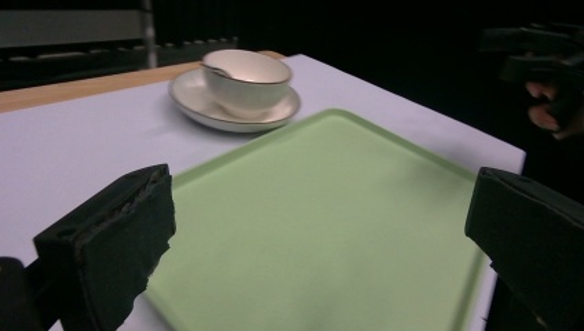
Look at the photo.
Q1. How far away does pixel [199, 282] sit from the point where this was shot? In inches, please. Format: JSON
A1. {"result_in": 8.5}

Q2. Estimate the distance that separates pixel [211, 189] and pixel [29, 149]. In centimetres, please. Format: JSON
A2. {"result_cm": 18.5}

